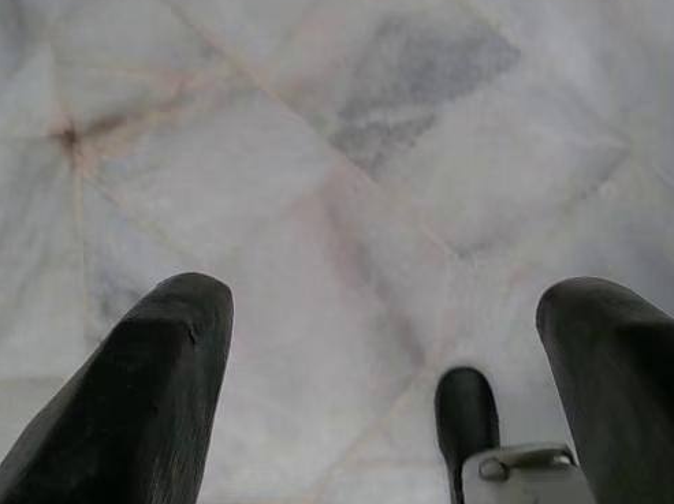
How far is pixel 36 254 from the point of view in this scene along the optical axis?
0.720m

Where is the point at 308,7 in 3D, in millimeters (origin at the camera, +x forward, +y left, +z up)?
(717, 36, 316)

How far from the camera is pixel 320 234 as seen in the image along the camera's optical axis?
67.9 centimetres

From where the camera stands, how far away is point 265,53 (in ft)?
2.346

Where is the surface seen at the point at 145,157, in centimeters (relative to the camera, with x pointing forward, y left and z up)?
(71.8, 24.6, 12.1)

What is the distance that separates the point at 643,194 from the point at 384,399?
395 millimetres

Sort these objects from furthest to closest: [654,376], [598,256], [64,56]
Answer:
[64,56]
[598,256]
[654,376]

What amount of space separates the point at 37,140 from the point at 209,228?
279 mm

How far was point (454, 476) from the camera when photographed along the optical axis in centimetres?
59.8

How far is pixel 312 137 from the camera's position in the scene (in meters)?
0.695

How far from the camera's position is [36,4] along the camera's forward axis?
2.673ft

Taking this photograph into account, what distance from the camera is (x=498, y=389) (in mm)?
635

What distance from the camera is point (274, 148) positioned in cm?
69.9

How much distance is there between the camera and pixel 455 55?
69.2cm

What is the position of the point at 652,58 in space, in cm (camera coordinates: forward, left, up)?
(67.2, -39.1, 24.0)

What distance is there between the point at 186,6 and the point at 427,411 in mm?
607

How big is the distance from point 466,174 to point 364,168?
0.126 metres

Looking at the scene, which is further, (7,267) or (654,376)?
(7,267)

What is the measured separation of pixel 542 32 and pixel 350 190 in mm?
313

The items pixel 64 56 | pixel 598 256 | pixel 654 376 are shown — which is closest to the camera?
pixel 654 376

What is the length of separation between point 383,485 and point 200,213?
0.399 meters

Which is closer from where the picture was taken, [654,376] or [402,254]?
[654,376]

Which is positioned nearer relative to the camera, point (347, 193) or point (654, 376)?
point (654, 376)
